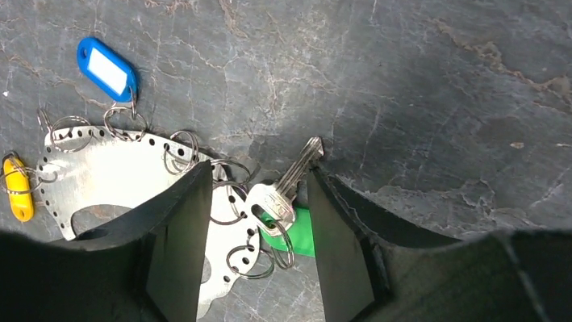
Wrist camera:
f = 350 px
[request] If this photo were flipped vertically, top to bottom, would the blue key near (106, 68) be on the left or right side of the green tag near (298, 231)?
[reply] left
[request] If the blue key near (106, 68) started tipping sideways toward the green tag near (298, 231), which side of the blue key near (106, 68), left or right as the camera sees it, would need a brace?
[reply] right
